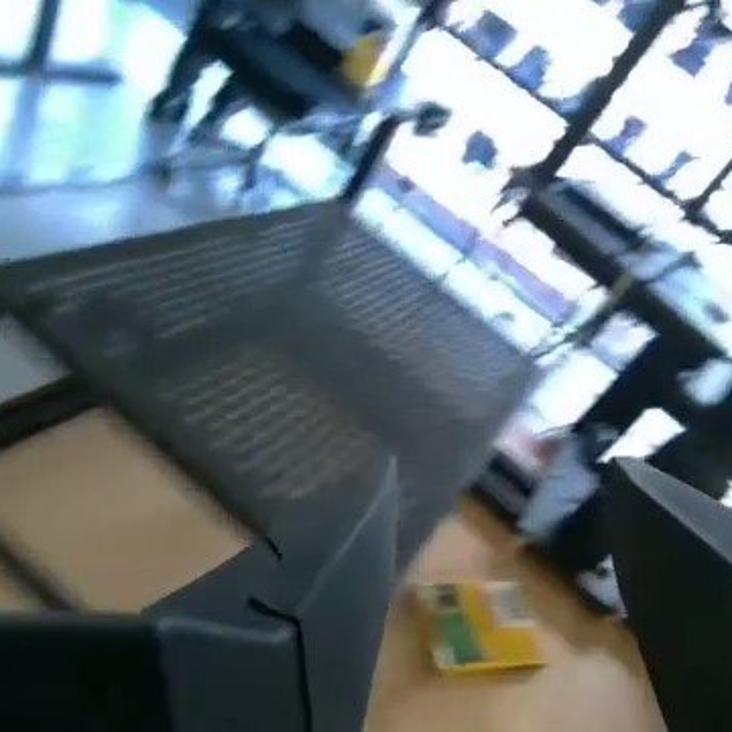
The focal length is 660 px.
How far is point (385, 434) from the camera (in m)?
0.359
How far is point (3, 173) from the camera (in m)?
1.973
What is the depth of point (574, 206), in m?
1.102
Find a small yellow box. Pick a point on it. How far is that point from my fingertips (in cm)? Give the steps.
Where the fingertips would meet: at (500, 487), depth ≈ 11.0 cm
Small yellow box: at (480, 623), depth ≈ 49.4 cm
Ahead = object depth - fingertip depth = 49.4 - 11.0 = 38.4 cm
Right of the fingertips ≈ 2.1 cm
Down from the fingertips ≈ 16.9 cm
Total distance = √(ahead² + right² + down²) = √(38.4² + 2.1² + 16.9²) = 42.0 cm
